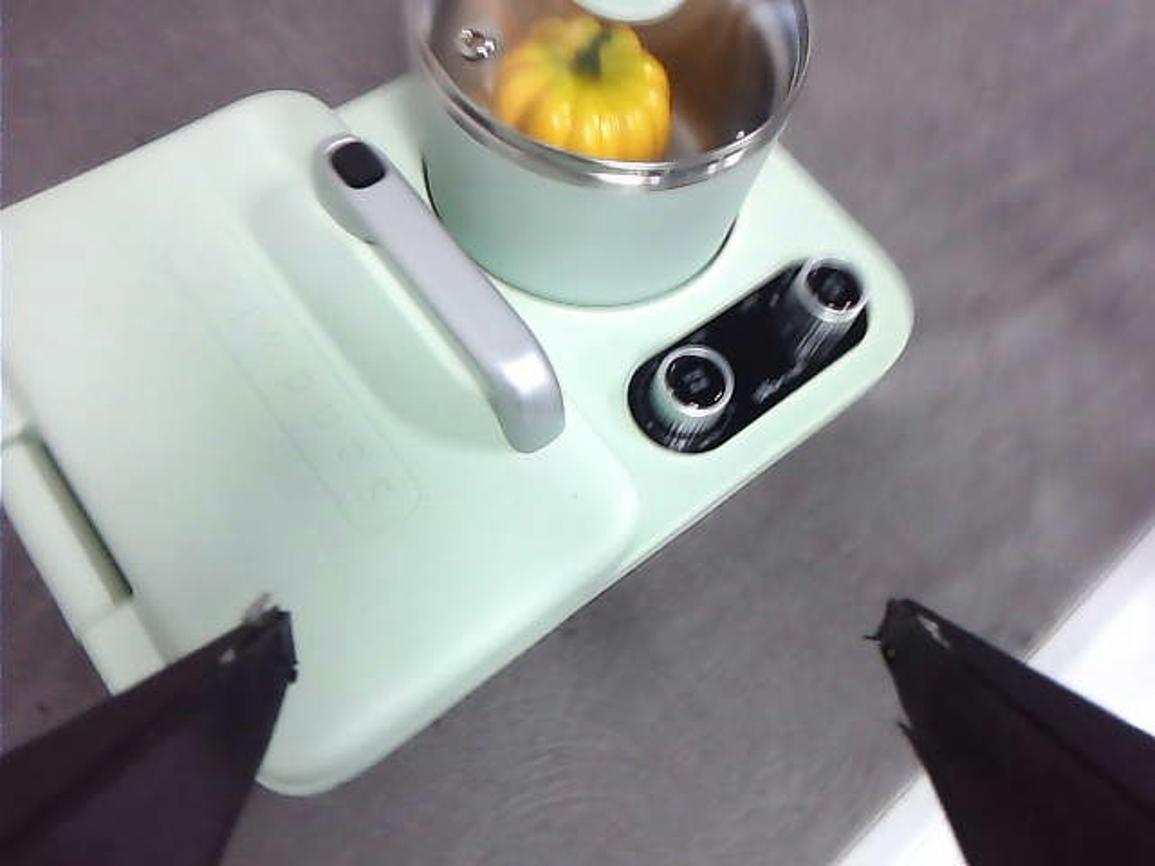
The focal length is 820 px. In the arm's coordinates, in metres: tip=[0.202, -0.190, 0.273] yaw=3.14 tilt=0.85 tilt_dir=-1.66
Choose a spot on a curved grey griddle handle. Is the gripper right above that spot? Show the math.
Curved grey griddle handle: at (443, 289)
Going straight down, the gripper lands at: (539, 783)
Gap right in the image ≈ -0.042 m
Gap up in the image ≈ 0.149 m
Image right, in the arm's axes = (cos(yaw), sin(yaw)) = (cos(3.14), sin(3.14)) = (-1.000, 0.002)
Image up, in the arm's axes = (-sin(yaw), cos(yaw)) = (-0.002, -1.000)
Move = gap right × image right + gap up × image up = -0.042 × (-1.000, 0.002) + 0.149 × (-0.002, -1.000) = (0.042, -0.149) m
New position = tip + move = (0.202, -0.190) + (0.042, -0.149) = (0.244, -0.339) m
Distance to move = √(0.042² + (-0.149)²) = 0.155 m
Lined up (within 0.02 m)? 0.155 ≥ 0.02, so no
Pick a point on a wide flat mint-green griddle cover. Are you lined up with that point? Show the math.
Wide flat mint-green griddle cover: at (271, 415)
Going straight down, the gripper lands at: (539, 783)
Gap right in the image ≈ -0.105 m
Gap up in the image ≈ 0.117 m
Image right, in the arm's axes = (cos(yaw), sin(yaw)) = (cos(3.14), sin(3.14)) = (-1.000, 0.002)
Image up, in the arm's axes = (-sin(yaw), cos(yaw)) = (-0.002, -1.000)
Move = gap right × image right + gap up × image up = -0.105 × (-1.000, 0.002) + 0.117 × (-0.002, -1.000) = (0.105, -0.117) m
New position = tip + move = (0.202, -0.190) + (0.105, -0.117) = (0.307, -0.307) m
Distance to move = √(0.105² + (-0.117)²) = 0.157 m
Lined up (within 0.02 m)? 0.157 ≥ 0.02, so no
